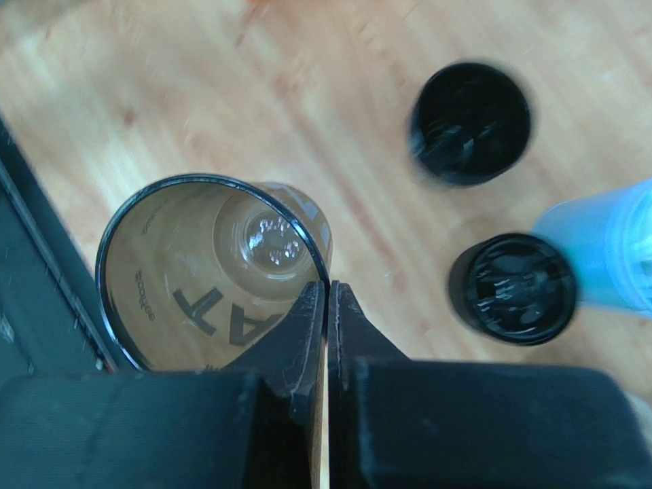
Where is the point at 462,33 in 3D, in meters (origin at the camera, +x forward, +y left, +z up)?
(0.446, -0.140, 0.216)

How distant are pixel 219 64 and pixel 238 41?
0.031 metres

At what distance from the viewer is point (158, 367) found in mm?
165

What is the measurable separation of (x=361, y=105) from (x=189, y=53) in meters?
0.190

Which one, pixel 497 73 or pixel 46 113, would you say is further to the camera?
pixel 46 113

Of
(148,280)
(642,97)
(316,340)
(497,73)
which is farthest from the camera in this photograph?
(642,97)

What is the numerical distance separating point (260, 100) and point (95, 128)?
0.178 m

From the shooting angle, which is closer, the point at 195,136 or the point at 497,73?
the point at 497,73

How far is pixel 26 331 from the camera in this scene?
0.446 metres

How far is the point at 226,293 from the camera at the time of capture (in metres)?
0.208

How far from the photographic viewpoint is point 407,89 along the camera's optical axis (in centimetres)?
44.6

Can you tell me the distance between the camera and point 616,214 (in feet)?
0.991

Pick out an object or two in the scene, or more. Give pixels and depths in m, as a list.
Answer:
- takeout coffee (202, 269): 0.203 m

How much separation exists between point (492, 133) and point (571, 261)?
12.0 cm

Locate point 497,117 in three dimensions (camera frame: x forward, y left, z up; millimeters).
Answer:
(336, -132, 98)

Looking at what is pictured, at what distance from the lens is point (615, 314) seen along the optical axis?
1.401 ft

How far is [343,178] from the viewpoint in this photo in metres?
0.445

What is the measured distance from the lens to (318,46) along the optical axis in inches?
17.80
